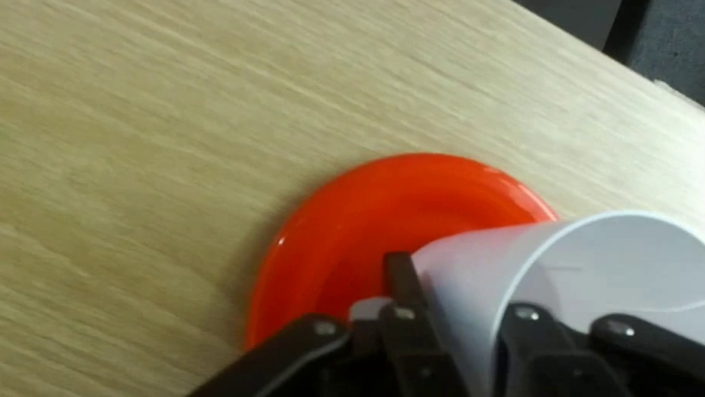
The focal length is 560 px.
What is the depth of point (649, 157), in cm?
23.6
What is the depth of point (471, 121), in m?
0.219
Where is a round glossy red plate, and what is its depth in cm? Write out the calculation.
Position in the image: (417, 198)
Endpoints: (255, 288), (501, 171)
Size in pixels = sqrt((501 - 255)^2 + (288 - 171)^2) = 272 px
Actual size ≈ 10.1 cm
Depth = focal length * actual size / size in pixels = 560 * 10.1 / 272 = 20.8 cm
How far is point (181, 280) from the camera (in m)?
0.192
